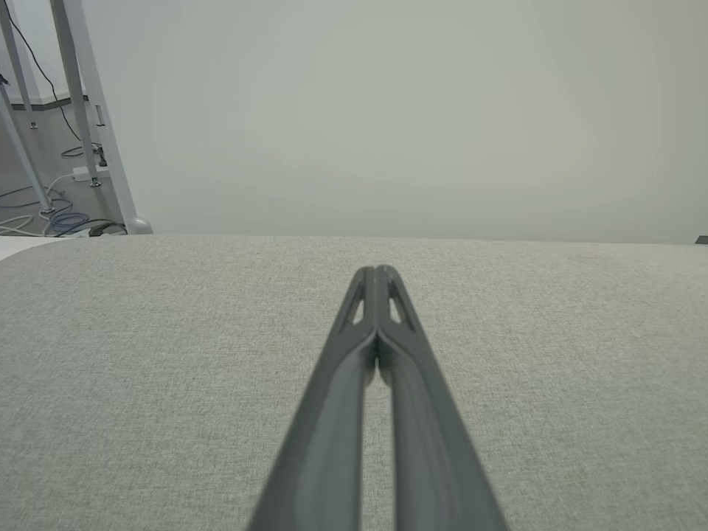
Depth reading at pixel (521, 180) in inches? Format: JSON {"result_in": 25.7}
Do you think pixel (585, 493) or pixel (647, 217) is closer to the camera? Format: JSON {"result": "pixel (585, 493)"}
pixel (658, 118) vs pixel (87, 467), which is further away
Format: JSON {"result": "pixel (658, 118)"}
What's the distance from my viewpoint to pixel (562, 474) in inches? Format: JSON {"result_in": 8.5}
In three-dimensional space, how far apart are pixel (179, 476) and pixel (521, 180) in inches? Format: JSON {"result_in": 26.2}
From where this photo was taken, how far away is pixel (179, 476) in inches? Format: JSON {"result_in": 8.3}
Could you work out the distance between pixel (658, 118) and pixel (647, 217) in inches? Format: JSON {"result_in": 7.9}
